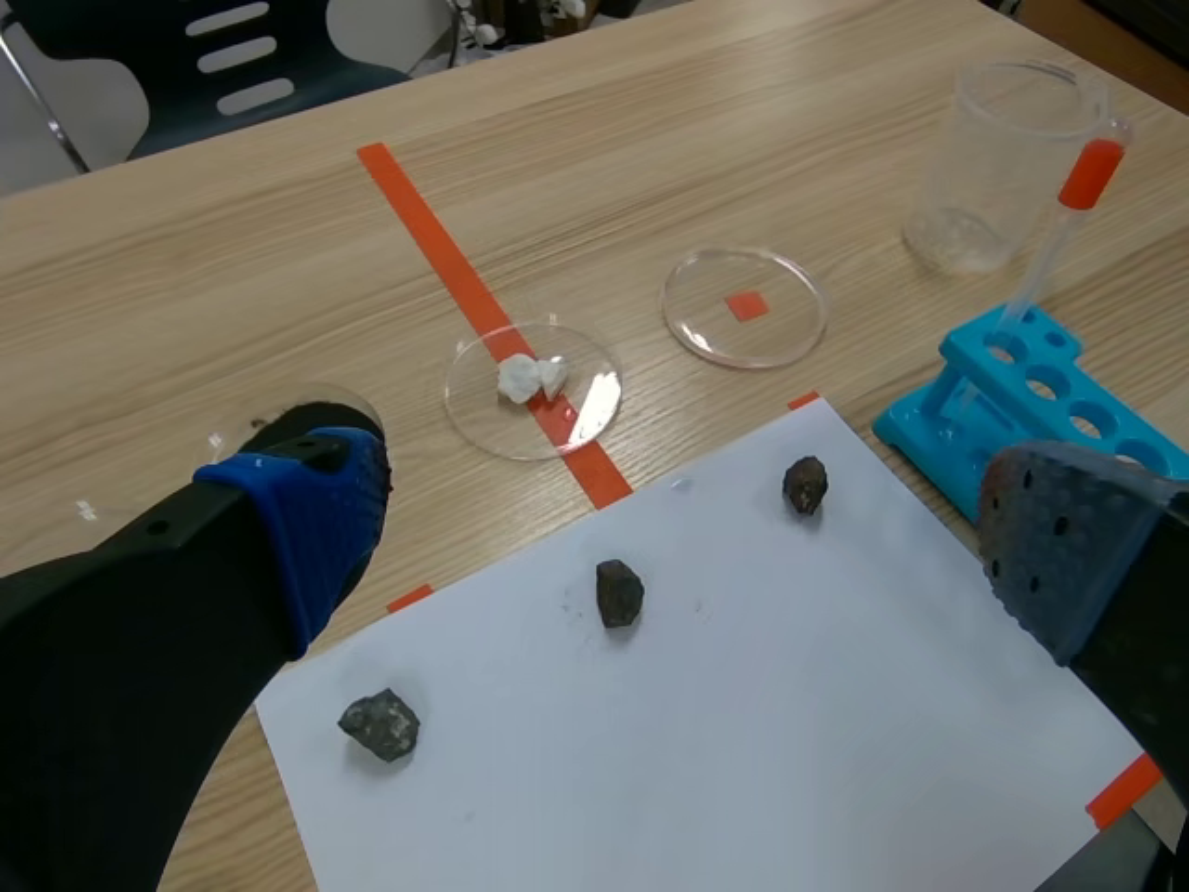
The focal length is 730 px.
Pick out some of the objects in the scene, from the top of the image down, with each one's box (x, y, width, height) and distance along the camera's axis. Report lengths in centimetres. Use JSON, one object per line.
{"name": "clear plastic beaker", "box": [903, 61, 206, 210], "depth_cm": 34.9}
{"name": "orange tape strip", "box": [357, 143, 275, 366], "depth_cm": 34.6}
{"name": "clear petri dish", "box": [661, 247, 168, 121], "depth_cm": 40.6}
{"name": "blue test tube rack", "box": [873, 307, 316, 215], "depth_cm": 28.9}
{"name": "clear petri dish", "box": [444, 321, 178, 140], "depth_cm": 36.9}
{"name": "white chunk", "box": [498, 353, 44, 52], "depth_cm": 35.9}
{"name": "white chunk", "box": [537, 357, 31, 44], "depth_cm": 36.2}
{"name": "clear petri dish", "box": [193, 383, 192, 87], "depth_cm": 35.3}
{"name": "white paper sheet", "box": [258, 400, 881, 492], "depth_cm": 29.4}
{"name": "dark gray rock", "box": [782, 455, 47, 60], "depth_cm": 32.1}
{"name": "clear petri dish", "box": [0, 494, 139, 82], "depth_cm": 32.1}
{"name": "dark gray rock", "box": [596, 559, 49, 69], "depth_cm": 29.6}
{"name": "dark gray rock", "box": [338, 689, 82, 73], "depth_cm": 26.1}
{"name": "orange tape strip", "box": [1087, 754, 76, 77], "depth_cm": 26.9}

